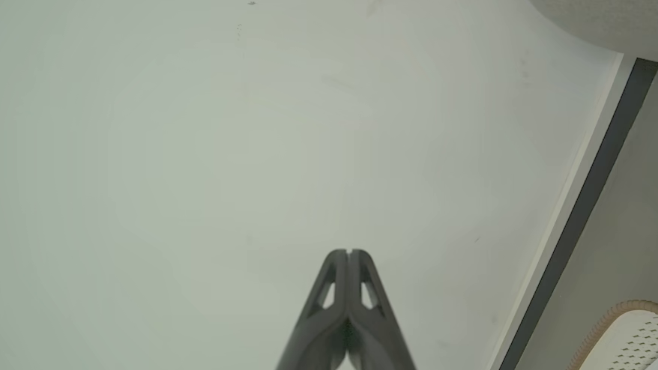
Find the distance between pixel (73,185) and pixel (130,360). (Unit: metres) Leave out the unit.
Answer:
0.412
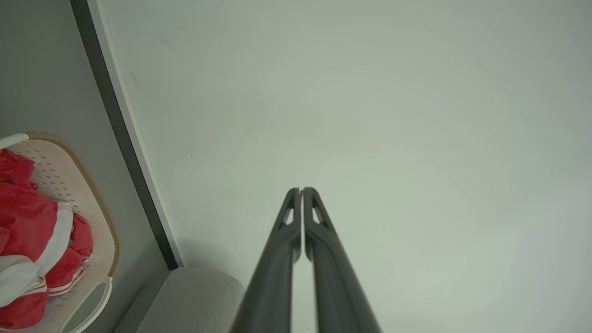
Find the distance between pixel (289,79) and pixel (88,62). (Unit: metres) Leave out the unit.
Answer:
0.482
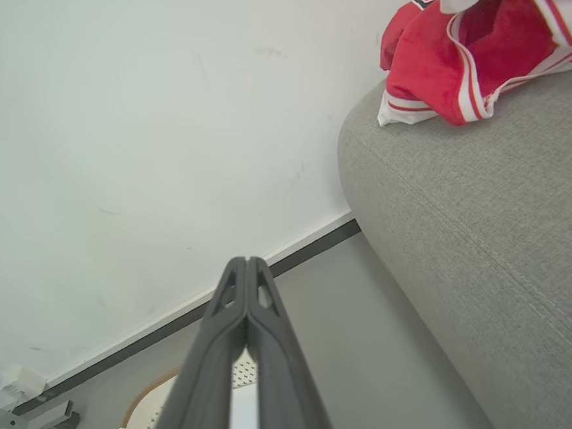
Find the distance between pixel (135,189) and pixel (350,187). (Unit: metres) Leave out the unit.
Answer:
0.416
